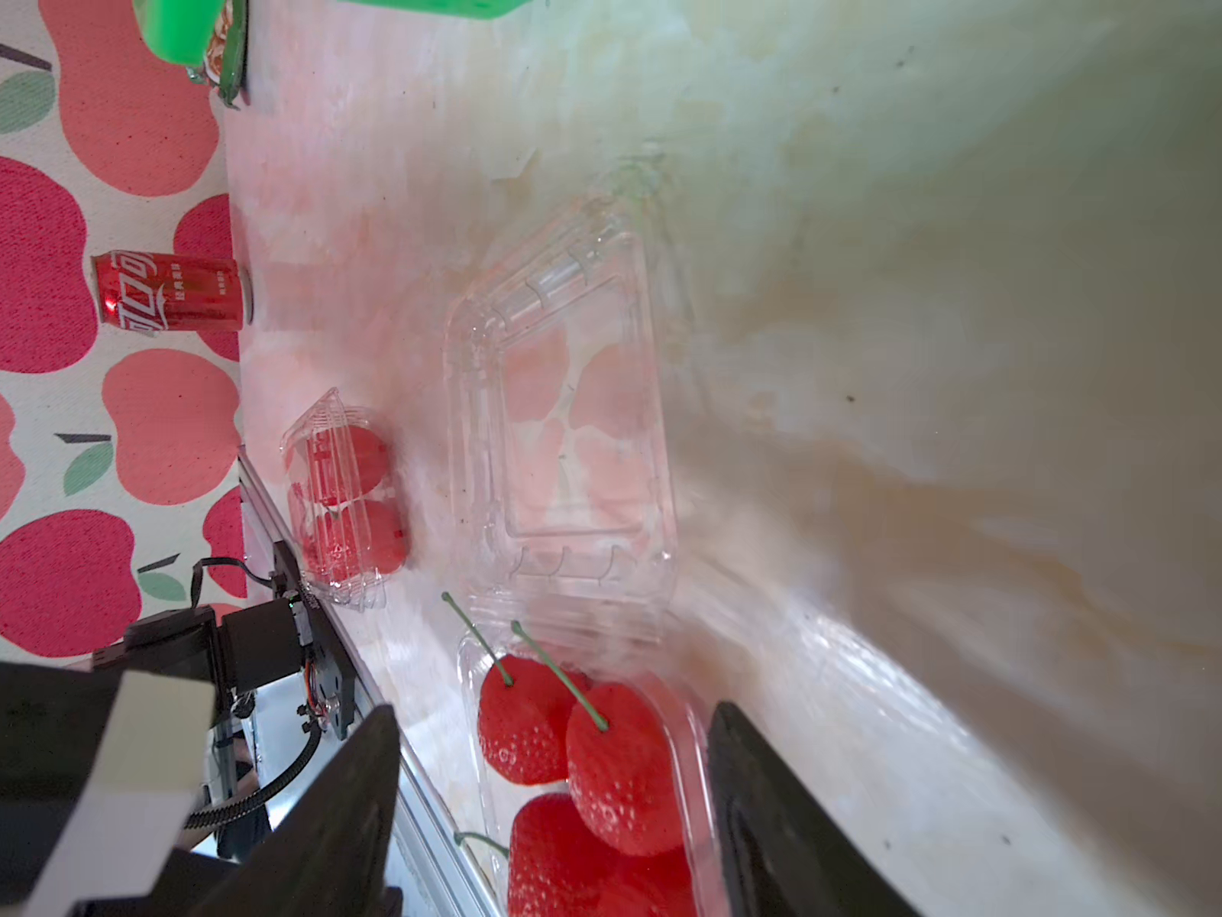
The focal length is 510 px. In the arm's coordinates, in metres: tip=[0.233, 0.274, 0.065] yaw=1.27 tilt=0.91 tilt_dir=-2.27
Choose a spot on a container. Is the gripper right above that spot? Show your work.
Container: at (348, 523)
Going straight down, the gripper lands at: (715, 641)
Error right in the picture ≈ -0.195 m
Error up in the picture ≈ -0.011 m (as if seen from straight overhead; perspective puts the point's pixel above the landing spot)
Picture right, in the arm's axes = (cos(yaw), sin(yaw)) = (cos(1.27), sin(1.27)) = (0.296, 0.955)
Picture up, in the arm's axes = (-sin(yaw), cos(yaw)) = (-0.955, 0.296)
Move = error right · picture right + error up · picture up = -0.195 · (0.296, 0.955) + (-0.011) · (-0.955, 0.296) = (-0.047, -0.189) m
New position = tip + move = (0.233, 0.274) + (-0.047, -0.189) = (0.186, 0.085) m
Length of the move = √((-0.047)² + (-0.189)²) = 0.195 m
Lined up (within 0.02 m)? 0.195 ≥ 0.02, so no
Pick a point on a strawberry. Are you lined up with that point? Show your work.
Strawberry: at (648, 886)
Going straight down, the gripper lands at: (715, 641)
Error right in the picture ≈ -0.001 m
Error up in the picture ≈ -0.053 m
Picture right, in the arm's axes = (cos(yaw), sin(yaw)) = (cos(1.27), sin(1.27)) = (0.296, 0.955)
Picture up, in the arm's axes = (-sin(yaw), cos(yaw)) = (-0.955, 0.296)
Move = error right · picture right + error up · picture up = -0.001 · (0.296, 0.955) + (-0.053) · (-0.955, 0.296) = (0.050, -0.017) m
New position = tip + move = (0.233, 0.274) + (0.050, -0.017) = (0.283, 0.257) m
Length of the move = √(0.050² + (-0.017)²) = 0.053 m
Lined up (within 0.02 m)? 0.053 ≥ 0.02, so no
